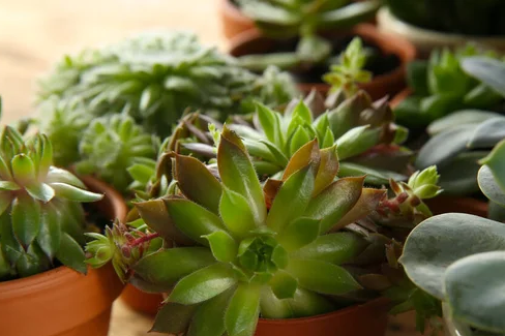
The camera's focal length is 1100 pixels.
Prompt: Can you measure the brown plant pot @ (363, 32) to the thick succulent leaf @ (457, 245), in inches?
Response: I'd say 15.4 inches.

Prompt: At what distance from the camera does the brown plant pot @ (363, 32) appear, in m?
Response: Approximately 0.733 metres.

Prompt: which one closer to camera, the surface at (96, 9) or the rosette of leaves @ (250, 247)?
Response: I'd say the rosette of leaves @ (250, 247).

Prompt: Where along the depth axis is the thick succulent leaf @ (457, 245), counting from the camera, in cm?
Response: Its depth is about 36.3 centimetres.

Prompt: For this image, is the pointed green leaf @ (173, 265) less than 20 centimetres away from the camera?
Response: no

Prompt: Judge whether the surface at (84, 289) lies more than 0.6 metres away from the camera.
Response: no

